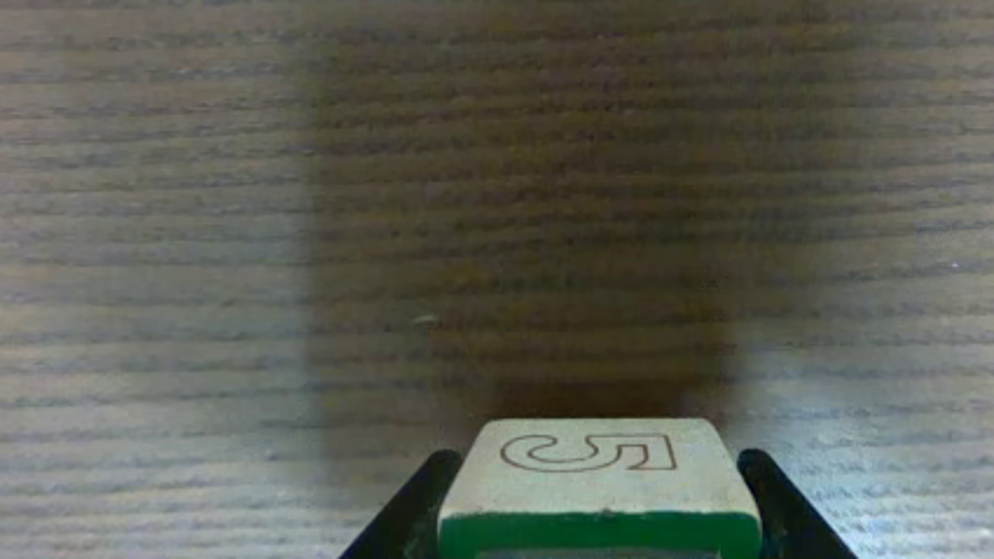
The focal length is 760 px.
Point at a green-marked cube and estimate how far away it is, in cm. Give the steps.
Location: (602, 518)
Opposite edges: (440, 534), (758, 534)
Size in the image = 758 − 440 = 318 px
True size ≈ 2.9 cm
Depth = focal length × true size / size in the image = 760 × 2.9 / 318 = 6.9 cm
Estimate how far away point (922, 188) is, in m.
0.102
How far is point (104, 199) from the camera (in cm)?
10.1
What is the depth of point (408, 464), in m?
0.107
